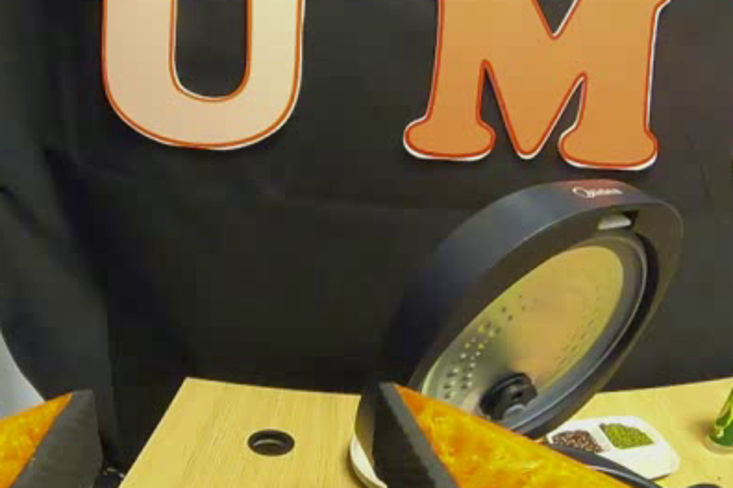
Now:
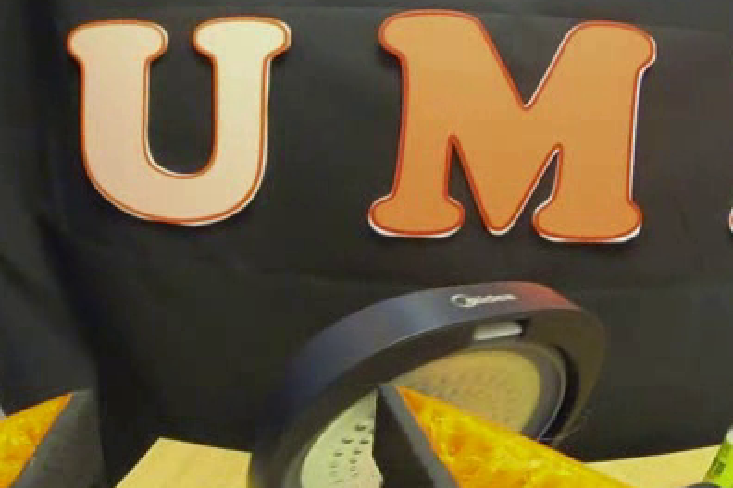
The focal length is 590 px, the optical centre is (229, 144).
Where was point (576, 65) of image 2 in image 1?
[600, 0]
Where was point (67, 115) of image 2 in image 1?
[84, 42]
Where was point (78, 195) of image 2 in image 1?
[95, 123]
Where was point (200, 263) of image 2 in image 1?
[228, 189]
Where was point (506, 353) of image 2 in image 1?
[605, 249]
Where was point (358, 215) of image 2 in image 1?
[392, 137]
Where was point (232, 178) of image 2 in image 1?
[264, 100]
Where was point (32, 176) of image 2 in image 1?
[41, 107]
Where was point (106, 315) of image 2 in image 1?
[124, 250]
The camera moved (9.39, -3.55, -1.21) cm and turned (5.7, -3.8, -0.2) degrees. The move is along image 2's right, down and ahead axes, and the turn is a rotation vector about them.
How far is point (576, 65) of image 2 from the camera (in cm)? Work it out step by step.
In image 1: (600, 0)
Lens distortion: too large to triangulate
Depth by eye ~ 63.7 cm
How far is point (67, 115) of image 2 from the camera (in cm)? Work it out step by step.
In image 1: (84, 42)
Lens distortion: too large to triangulate
Depth by eye ~ 88.8 cm
